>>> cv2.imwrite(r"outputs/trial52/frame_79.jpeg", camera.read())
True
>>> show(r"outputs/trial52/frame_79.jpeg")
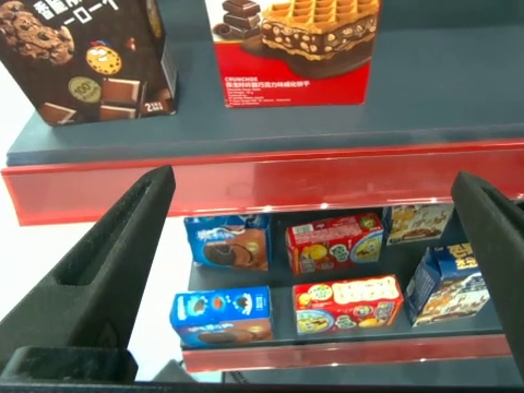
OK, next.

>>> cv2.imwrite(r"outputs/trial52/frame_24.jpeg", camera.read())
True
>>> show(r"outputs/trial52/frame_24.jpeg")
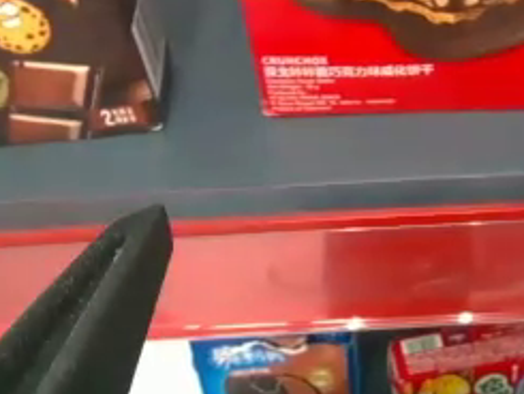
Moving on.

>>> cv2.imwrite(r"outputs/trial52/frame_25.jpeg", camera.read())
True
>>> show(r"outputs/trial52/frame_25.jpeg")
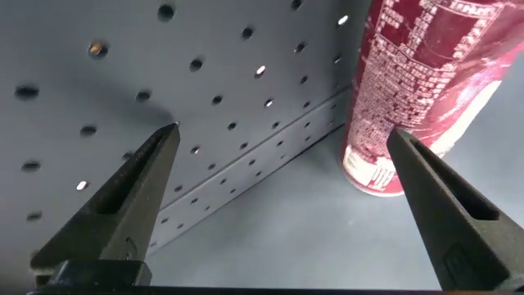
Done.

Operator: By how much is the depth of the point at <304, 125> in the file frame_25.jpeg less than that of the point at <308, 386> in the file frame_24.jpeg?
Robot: 309 mm
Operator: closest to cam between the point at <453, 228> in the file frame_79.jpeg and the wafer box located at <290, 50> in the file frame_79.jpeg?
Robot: the wafer box located at <290, 50> in the file frame_79.jpeg
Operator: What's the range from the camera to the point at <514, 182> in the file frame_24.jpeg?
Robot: 196 mm
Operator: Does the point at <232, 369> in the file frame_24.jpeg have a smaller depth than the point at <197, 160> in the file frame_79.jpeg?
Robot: no
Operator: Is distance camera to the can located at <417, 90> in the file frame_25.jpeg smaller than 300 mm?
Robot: yes
